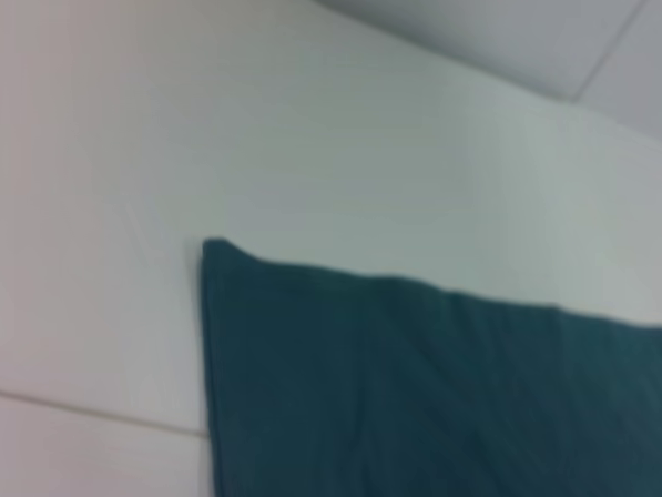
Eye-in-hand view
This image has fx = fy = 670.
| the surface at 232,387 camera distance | 32.6 centimeters |
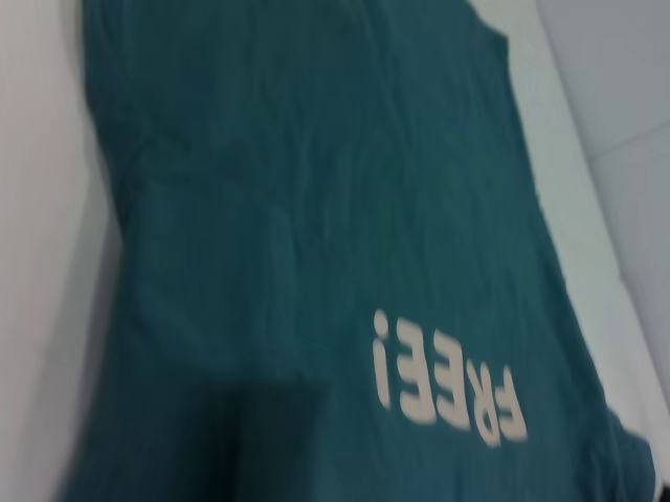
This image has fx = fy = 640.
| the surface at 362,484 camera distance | 29.1 centimeters |
